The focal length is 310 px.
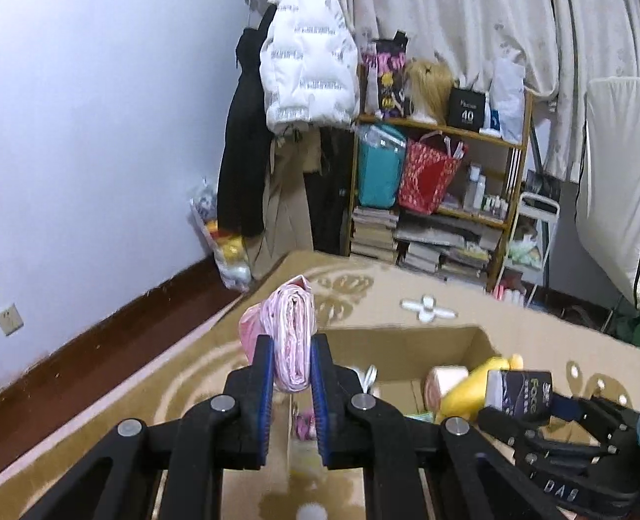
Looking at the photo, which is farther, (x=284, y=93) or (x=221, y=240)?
(x=221, y=240)

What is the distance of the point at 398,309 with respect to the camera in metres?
0.569

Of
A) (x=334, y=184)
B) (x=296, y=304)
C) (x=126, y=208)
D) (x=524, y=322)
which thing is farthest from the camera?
(x=334, y=184)

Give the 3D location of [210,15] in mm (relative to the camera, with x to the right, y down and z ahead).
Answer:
(-444, -1080, 950)

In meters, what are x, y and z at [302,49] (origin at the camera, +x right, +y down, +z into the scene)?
(-0.039, -0.669, 0.805)

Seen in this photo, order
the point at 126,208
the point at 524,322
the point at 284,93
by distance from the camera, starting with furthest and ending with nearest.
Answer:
the point at 126,208, the point at 284,93, the point at 524,322

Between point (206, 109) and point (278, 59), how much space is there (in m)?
0.478

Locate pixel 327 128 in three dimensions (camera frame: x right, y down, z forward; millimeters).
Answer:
(41, -578, 1264)

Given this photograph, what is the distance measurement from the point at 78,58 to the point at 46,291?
0.782 m

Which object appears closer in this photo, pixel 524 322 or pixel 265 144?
pixel 524 322

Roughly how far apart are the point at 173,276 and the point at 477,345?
1.239 metres

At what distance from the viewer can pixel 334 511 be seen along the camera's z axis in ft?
0.803

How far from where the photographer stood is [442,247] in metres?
1.244

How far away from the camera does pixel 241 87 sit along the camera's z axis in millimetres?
1001

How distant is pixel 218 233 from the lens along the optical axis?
120.0 cm

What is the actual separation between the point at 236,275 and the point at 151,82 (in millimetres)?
892

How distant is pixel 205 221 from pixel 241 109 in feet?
1.546

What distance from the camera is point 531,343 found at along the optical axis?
0.483m

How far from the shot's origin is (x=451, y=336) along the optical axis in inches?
14.28

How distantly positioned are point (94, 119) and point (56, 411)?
1.005 metres

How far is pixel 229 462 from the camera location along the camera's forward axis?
0.060 meters

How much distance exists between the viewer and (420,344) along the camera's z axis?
36.6cm

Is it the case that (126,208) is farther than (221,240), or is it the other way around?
(221,240)
